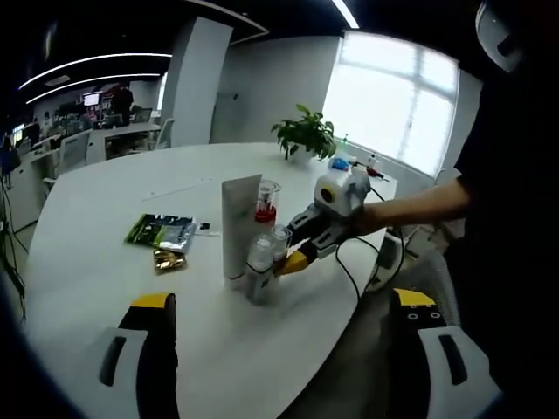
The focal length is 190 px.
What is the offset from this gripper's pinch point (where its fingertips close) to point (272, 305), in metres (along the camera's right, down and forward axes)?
(-0.014, 0.106, 0.144)

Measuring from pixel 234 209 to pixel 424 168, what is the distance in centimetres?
248.0

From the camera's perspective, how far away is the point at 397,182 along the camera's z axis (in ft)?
6.594

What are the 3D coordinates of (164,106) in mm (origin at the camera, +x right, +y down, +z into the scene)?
(-1970, -1711, 2246)

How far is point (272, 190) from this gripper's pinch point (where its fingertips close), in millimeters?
146

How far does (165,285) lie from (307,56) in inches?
125.13

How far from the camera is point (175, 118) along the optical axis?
221.1 cm

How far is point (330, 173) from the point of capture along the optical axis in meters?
1.085

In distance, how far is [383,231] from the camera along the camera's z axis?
22.15 inches

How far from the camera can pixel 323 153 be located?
1058mm

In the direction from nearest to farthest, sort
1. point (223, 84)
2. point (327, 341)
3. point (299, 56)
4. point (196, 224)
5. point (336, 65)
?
point (327, 341) < point (196, 224) < point (336, 65) < point (299, 56) < point (223, 84)

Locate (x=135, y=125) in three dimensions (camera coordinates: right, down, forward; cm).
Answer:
(-235.1, -133.5, 201.0)

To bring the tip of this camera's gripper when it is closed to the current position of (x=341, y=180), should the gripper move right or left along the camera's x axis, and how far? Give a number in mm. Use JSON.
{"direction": "right", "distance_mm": 90}

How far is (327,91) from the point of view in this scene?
218.3cm

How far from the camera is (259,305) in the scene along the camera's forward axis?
0.866ft

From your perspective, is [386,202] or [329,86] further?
[329,86]

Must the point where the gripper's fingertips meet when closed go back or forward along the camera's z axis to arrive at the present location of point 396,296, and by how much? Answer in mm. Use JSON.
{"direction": "back", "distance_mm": 33}

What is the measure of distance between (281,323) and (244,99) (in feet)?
11.817

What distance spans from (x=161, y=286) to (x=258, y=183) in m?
0.235

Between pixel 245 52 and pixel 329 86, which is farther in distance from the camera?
pixel 245 52

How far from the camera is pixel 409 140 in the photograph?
1.814 meters

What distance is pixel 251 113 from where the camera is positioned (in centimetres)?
297.9

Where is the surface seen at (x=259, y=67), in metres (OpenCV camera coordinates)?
(-0.421, -2.553, 2.602)

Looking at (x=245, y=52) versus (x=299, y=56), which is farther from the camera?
(x=245, y=52)

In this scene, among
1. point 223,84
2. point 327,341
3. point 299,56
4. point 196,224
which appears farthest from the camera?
point 223,84

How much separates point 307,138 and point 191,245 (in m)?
0.845

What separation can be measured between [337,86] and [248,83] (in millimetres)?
1694
